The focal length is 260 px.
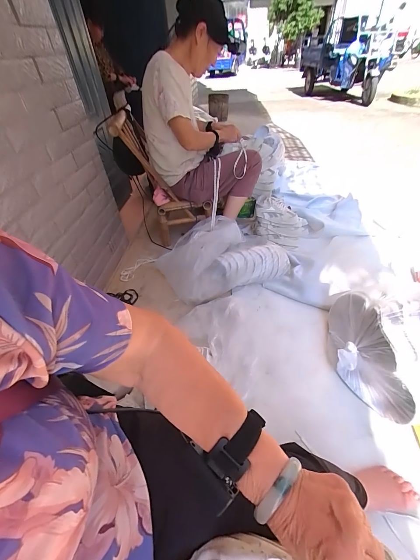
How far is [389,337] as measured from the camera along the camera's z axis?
0.724 metres

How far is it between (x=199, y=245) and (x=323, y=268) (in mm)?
561

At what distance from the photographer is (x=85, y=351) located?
214 mm

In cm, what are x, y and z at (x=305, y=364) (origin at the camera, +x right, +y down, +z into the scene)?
(32.1, 28.6, 87.2)

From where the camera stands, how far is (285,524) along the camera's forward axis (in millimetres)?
230

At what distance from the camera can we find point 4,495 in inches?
5.99

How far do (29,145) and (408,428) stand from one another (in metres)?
1.338

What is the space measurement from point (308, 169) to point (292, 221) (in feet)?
3.489

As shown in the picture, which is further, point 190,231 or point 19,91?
point 190,231

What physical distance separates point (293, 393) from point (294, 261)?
1.884 ft

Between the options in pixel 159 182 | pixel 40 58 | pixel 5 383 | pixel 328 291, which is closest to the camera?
pixel 5 383

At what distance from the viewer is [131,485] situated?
280mm

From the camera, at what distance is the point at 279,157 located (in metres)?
1.778

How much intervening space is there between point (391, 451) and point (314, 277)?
0.650 m

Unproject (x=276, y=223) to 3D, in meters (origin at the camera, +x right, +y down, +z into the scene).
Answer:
(0.339, -0.288, 1.310)

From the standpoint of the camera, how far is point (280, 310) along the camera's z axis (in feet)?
3.431

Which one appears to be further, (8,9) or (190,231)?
(190,231)

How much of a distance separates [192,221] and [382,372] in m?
1.019

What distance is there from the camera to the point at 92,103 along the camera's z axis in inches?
58.12

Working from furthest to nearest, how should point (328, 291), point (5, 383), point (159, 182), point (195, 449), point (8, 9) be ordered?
point (159, 182) > point (328, 291) > point (8, 9) > point (195, 449) > point (5, 383)

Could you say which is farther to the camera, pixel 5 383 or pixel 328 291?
pixel 328 291

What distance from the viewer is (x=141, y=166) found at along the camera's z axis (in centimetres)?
121.7

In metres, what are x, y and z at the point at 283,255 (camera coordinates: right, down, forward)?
(0.329, -0.109, 1.158)
